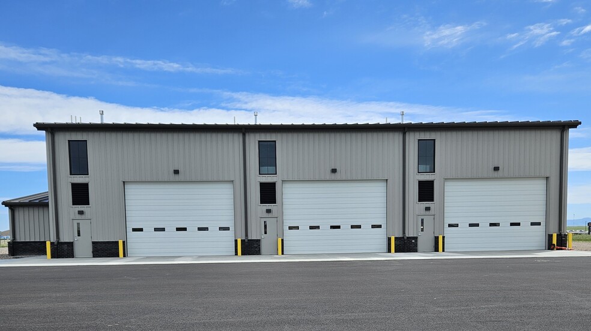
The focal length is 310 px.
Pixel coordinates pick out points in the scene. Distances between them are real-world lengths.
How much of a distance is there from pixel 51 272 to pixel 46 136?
22.3 feet

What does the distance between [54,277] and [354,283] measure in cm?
1023

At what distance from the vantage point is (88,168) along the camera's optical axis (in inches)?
582

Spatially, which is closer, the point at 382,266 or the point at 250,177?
the point at 382,266

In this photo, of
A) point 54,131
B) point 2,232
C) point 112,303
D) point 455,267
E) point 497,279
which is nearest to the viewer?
point 112,303

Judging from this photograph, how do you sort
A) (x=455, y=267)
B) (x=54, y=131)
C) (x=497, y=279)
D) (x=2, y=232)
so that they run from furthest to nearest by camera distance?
(x=2, y=232)
(x=54, y=131)
(x=455, y=267)
(x=497, y=279)

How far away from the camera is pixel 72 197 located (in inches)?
583

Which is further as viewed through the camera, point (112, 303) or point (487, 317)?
point (112, 303)

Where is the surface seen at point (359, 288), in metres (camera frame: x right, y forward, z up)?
(1.80, 8.59, -3.47)

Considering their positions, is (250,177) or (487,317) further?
(250,177)

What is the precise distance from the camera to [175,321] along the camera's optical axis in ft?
20.7

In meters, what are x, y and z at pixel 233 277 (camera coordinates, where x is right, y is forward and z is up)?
(-2.06, 10.14, -3.74)

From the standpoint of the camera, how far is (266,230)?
15.2m

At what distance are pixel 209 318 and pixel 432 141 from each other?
44.3 ft

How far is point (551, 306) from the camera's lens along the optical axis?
705 centimetres

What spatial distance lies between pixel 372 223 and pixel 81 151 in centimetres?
1479

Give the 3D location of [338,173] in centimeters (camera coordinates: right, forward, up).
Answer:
(216, 1538, -41)

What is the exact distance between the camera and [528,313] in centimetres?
659

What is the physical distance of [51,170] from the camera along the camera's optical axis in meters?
14.6

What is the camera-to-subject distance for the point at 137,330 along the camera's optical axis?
5855 mm

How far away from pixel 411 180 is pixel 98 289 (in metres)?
13.7

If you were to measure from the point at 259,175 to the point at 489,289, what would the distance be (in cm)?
1031

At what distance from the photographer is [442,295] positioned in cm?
791
